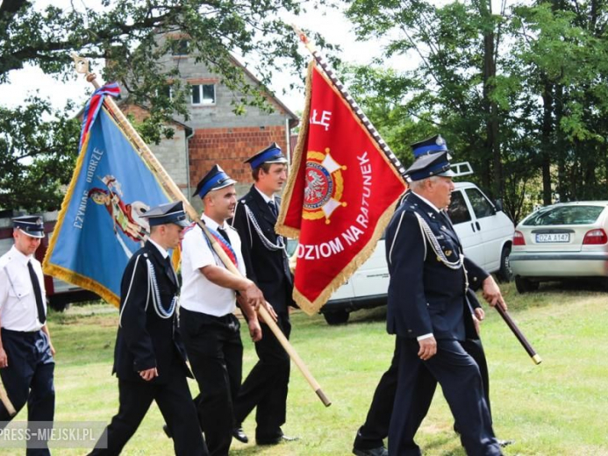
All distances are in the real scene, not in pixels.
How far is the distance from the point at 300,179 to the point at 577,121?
14.2 m

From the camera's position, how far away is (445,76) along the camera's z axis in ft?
73.4

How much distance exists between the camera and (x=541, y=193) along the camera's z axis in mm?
23529

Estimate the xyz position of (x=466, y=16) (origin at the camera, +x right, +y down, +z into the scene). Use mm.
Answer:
(3547, -4630, 21261)

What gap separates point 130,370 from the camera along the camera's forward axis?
5905 millimetres

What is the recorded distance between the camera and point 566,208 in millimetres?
16552

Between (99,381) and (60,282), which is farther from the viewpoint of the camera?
(60,282)

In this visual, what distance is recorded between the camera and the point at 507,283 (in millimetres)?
18400

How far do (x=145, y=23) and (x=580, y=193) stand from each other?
10721mm

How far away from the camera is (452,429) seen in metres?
7.27

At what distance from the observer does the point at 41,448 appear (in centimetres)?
663

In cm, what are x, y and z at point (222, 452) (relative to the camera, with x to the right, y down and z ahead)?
(-54, 150, 649)

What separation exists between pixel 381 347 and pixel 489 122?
10901 millimetres

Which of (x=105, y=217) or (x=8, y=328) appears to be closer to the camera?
(x=8, y=328)

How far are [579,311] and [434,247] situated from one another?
9.60 meters

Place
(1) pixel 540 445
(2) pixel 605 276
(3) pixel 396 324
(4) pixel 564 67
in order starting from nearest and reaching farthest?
(3) pixel 396 324 → (1) pixel 540 445 → (2) pixel 605 276 → (4) pixel 564 67

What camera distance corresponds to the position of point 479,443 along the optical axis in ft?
17.4

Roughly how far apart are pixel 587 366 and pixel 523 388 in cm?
130

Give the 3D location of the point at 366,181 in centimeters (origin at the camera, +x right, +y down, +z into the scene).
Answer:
(45, -34, 703)

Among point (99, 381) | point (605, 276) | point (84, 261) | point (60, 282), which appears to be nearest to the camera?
point (84, 261)

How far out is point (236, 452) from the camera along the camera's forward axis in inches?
282

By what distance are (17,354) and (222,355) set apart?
1.50 metres
